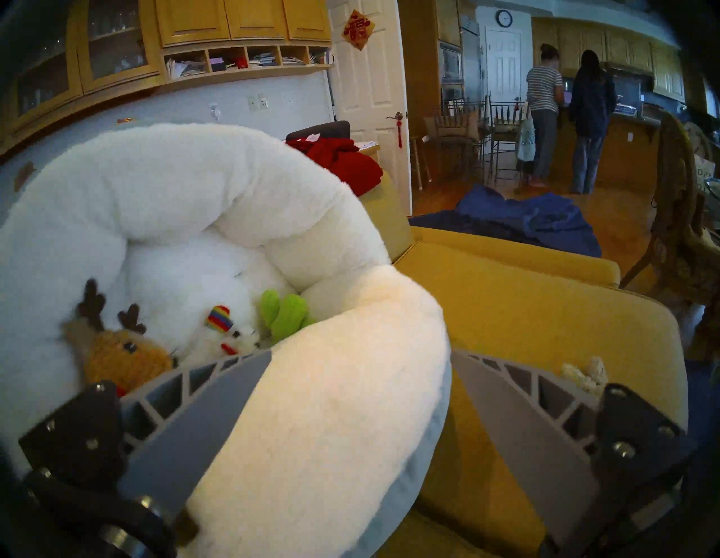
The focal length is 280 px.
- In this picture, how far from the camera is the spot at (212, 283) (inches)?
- approximately 14.0 in
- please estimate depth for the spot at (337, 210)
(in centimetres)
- approximately 38.5 cm
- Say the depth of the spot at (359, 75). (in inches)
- approximately 85.5 in
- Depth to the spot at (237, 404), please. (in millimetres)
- approximately 89 mm
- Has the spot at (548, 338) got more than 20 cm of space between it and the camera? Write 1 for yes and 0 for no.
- 1
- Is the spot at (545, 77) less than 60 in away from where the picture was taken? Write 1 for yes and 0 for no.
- 0
